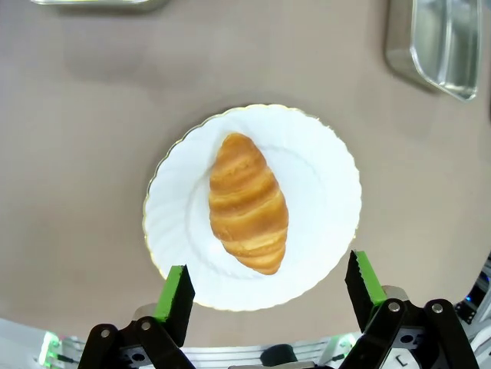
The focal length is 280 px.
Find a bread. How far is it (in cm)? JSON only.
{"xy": [247, 203], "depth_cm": 22.2}
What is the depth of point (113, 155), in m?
0.223
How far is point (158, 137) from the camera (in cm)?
22.8
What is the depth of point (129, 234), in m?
0.252
